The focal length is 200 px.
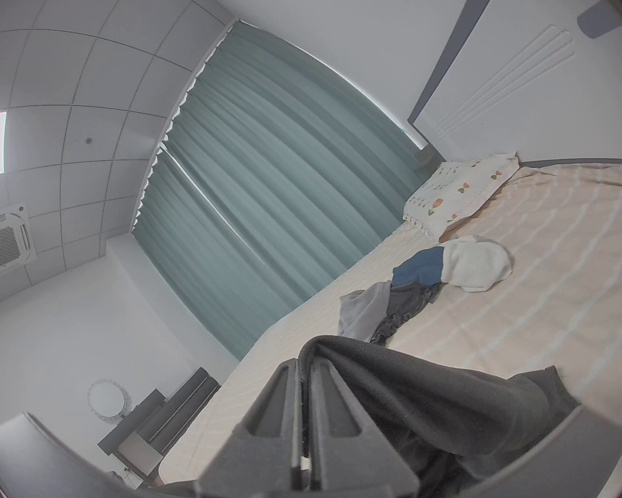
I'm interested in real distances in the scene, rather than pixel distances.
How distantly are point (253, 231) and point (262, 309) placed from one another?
2.972 feet

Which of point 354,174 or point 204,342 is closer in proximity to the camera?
point 354,174

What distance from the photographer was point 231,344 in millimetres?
2569

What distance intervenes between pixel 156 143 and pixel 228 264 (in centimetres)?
178.3

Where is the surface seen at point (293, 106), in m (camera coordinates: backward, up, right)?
(-1.501, 1.215, -0.131)

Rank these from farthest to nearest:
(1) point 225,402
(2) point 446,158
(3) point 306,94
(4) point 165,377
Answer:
(4) point 165,377 → (3) point 306,94 → (2) point 446,158 → (1) point 225,402

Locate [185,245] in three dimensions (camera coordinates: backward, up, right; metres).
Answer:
(-2.279, 0.053, -1.594)

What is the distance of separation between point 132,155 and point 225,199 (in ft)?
4.50

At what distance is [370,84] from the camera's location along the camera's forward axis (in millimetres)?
1084

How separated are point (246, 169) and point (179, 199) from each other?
1045 millimetres

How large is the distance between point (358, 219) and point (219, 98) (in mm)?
1825

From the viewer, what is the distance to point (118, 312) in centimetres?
203.5

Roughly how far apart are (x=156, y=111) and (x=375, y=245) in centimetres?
266.1

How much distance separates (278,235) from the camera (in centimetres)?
188.1

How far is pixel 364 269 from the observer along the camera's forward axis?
1.15 metres

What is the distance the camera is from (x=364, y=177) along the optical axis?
1.54 meters

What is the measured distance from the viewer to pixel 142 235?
2.52 m

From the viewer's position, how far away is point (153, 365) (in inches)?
78.15

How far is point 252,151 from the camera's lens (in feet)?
5.60

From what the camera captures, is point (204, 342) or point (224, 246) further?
point (204, 342)

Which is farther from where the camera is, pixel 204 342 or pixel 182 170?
pixel 204 342

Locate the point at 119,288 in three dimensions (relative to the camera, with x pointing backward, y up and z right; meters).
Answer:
(-2.230, -0.582, -2.874)

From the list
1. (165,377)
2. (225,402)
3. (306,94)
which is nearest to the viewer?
(225,402)
